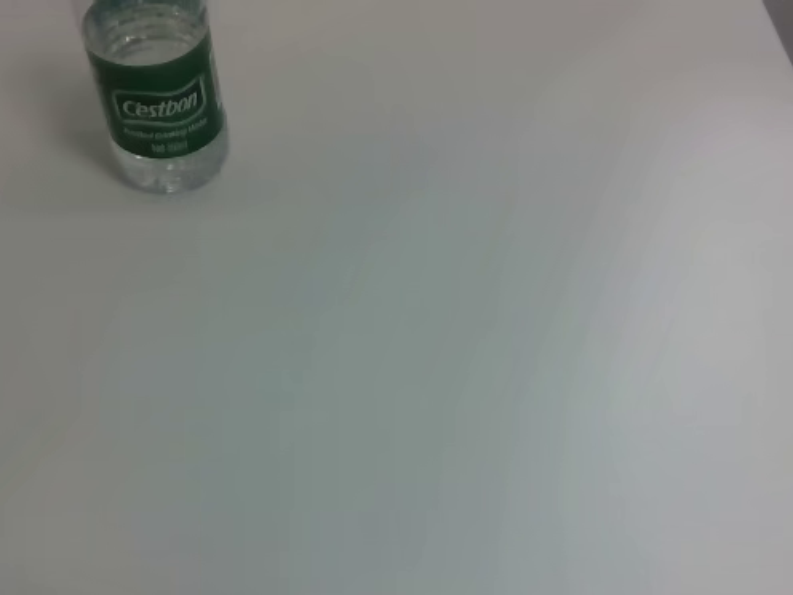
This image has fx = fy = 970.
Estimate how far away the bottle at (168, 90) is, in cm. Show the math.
Actual span ≈ 5.4 cm
Edge pixels: (100, 102), (217, 83)
Span in pixels = √((217 - 100)² + (102 - 83)²) = 119 px
Distance from the camera = focal length · actual span / span in pixels = 970 · 5.4 / 119 = 44.0 cm
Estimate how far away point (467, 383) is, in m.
0.423
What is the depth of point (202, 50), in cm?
43.7
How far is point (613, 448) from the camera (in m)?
0.406
